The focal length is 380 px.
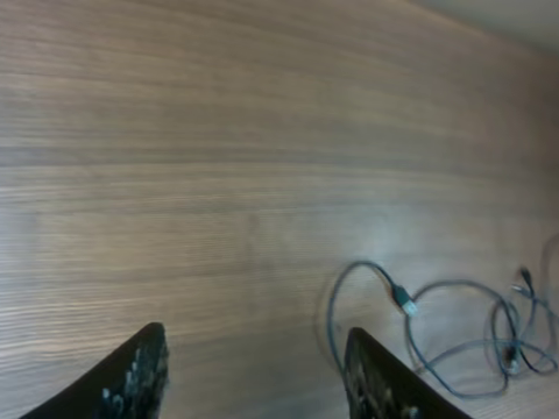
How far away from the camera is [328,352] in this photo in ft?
1.17

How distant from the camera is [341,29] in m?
0.43

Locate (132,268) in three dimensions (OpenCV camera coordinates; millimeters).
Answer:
(-111, 44, 279)

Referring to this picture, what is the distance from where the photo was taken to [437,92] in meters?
0.50

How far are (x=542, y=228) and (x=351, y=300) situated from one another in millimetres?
381

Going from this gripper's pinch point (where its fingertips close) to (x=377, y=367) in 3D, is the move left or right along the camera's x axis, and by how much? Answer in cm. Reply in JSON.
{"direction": "right", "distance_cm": 2.5}

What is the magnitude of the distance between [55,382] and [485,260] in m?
0.49

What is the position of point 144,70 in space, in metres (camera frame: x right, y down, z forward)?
(-0.112, -0.116, 0.308)

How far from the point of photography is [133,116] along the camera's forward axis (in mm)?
297

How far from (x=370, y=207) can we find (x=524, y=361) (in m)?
0.31

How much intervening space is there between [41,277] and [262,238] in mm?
174

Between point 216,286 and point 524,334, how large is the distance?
0.44m

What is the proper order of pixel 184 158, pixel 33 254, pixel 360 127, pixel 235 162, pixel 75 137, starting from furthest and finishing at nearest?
1. pixel 360 127
2. pixel 235 162
3. pixel 184 158
4. pixel 75 137
5. pixel 33 254

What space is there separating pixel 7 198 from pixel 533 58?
0.77m

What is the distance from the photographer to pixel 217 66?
1.121 ft

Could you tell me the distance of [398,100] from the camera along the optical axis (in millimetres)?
460

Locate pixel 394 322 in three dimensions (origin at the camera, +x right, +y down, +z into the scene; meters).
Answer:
(0.120, 0.119, 0.401)

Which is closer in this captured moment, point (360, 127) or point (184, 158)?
point (184, 158)

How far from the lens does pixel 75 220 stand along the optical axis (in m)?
0.26

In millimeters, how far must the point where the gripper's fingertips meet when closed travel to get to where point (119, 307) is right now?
211

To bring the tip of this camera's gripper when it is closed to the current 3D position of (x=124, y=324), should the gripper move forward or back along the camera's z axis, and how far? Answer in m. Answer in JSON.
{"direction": "forward", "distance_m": 0.175}

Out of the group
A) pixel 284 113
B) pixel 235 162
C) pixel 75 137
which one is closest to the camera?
pixel 75 137

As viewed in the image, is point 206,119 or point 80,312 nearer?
point 80,312

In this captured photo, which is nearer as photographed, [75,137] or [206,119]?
[75,137]

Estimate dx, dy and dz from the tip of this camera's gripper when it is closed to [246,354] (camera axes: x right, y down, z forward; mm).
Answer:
(-22, 87, 219)

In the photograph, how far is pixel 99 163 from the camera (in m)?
0.28

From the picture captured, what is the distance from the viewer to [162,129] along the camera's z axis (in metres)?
0.31
